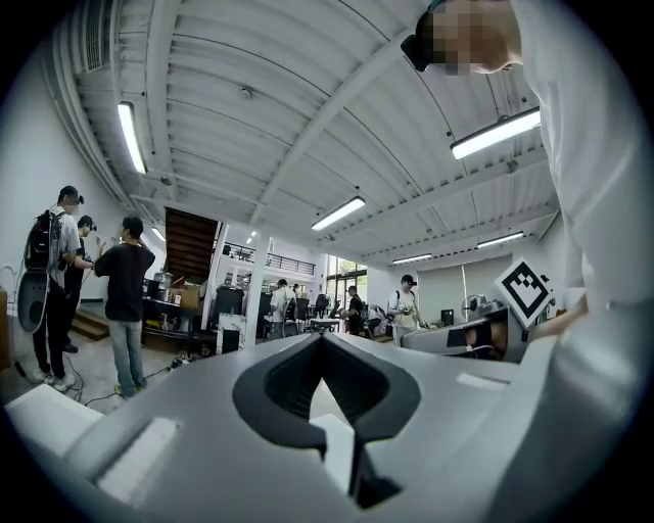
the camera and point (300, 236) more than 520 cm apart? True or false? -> false
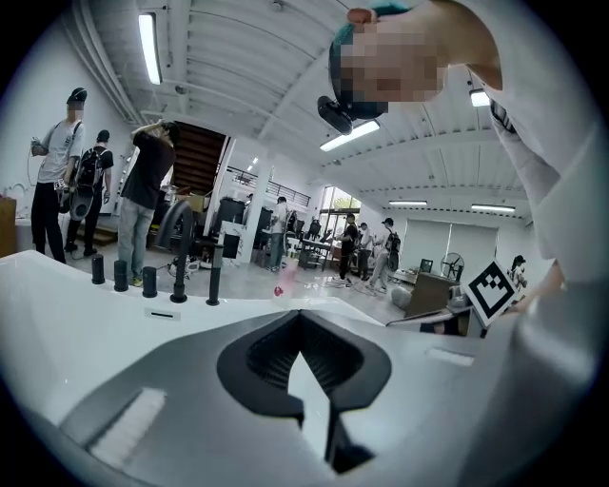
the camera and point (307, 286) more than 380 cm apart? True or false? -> false
